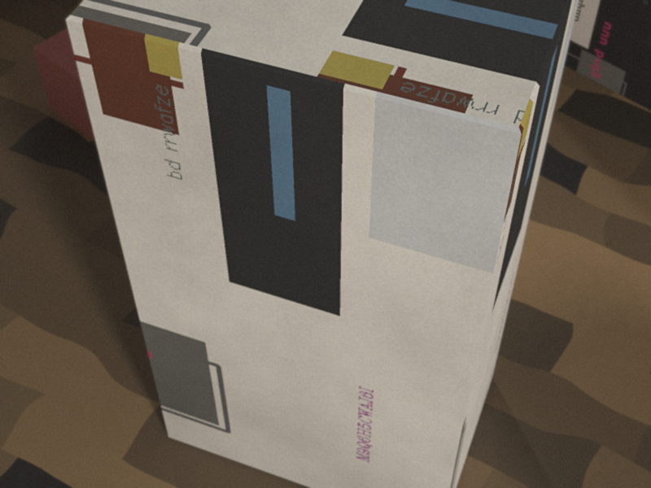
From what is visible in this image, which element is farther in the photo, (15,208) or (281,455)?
(15,208)

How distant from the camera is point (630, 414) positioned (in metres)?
0.34

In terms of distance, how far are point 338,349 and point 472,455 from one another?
9.7 centimetres

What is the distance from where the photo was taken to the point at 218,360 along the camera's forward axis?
28.3cm

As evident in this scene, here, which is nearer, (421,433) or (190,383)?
(421,433)

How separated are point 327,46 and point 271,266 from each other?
2.51 inches

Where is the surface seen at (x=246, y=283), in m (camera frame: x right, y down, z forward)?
(-0.020, 0.010, 0.249)

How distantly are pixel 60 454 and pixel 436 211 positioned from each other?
185 millimetres

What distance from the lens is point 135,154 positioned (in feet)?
0.75

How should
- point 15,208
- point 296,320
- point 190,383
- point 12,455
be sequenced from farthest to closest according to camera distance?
point 15,208, point 12,455, point 190,383, point 296,320

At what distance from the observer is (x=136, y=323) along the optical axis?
365 millimetres

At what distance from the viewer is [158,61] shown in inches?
7.95

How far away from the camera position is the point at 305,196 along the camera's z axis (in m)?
0.22

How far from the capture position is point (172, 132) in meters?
0.22

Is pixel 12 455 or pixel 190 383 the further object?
pixel 12 455

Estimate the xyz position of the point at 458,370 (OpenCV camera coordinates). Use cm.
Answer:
(3.3, 3.1, 24.2)

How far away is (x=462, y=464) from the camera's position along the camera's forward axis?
12.57 inches

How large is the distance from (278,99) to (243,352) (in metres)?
0.10

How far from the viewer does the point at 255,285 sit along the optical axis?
9.76 inches

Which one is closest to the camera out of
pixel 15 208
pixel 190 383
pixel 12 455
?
pixel 190 383

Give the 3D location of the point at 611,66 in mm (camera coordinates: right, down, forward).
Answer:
(128, -79, 440)

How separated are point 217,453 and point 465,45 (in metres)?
0.18

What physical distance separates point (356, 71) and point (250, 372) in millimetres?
117
